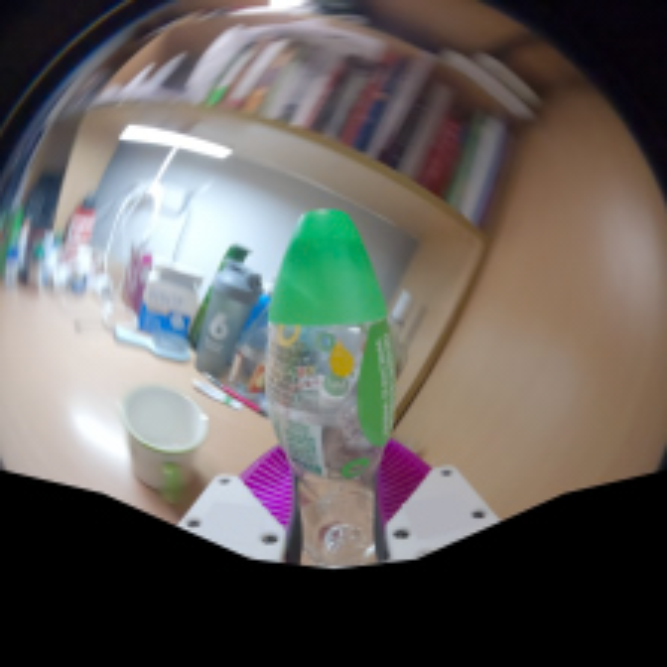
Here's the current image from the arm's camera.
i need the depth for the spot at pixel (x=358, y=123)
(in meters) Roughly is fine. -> 0.31 meters from the camera.
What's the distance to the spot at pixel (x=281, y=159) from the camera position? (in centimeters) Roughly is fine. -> Estimated at 42 centimeters.
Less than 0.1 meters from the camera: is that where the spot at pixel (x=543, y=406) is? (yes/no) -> no
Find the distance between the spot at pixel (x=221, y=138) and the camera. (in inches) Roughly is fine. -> The spot at pixel (x=221, y=138) sits about 14 inches away.
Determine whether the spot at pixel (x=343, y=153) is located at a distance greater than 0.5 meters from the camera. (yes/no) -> no
